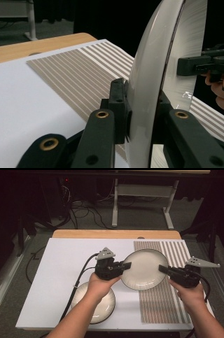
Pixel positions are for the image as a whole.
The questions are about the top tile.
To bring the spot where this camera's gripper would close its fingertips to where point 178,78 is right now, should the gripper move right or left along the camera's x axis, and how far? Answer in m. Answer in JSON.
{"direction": "right", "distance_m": 0.078}

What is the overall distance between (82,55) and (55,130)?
0.812 ft

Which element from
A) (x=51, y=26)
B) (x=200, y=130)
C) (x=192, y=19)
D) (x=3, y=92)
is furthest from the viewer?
(x=51, y=26)

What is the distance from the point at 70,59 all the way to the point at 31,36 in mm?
1473

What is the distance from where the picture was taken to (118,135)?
81 millimetres

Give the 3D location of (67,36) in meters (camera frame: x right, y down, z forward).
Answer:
(-0.158, -0.168, 0.547)

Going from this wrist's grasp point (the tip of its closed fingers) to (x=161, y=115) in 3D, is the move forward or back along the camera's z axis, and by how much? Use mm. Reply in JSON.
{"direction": "back", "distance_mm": 35}

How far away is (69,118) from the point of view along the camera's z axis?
283 mm

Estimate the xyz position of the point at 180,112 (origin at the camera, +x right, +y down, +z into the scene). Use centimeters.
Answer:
(3.4, 1.5, 7.4)

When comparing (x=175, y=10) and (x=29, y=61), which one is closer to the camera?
(x=175, y=10)

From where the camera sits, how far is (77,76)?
1.217 ft

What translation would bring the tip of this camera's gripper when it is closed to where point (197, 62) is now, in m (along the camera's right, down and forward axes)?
(0.094, -0.036, 0.075)

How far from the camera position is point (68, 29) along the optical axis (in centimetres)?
205.5

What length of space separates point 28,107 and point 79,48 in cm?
25.3

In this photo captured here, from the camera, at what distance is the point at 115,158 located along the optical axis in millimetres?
246

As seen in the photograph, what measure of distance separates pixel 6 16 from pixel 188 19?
170.7 cm

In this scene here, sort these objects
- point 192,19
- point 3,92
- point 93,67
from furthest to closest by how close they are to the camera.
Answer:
1. point 93,67
2. point 3,92
3. point 192,19

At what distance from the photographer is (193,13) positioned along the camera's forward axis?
0.16 meters

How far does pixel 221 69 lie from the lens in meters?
0.18

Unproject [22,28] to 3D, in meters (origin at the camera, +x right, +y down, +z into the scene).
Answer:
(-1.042, -0.651, 1.805)

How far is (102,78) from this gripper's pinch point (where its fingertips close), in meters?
0.28

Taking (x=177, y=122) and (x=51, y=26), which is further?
(x=51, y=26)

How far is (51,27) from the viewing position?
1.98 meters

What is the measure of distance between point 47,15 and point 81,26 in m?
0.58

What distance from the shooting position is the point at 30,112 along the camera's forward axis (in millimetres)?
271

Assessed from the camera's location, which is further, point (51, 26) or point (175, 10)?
point (51, 26)
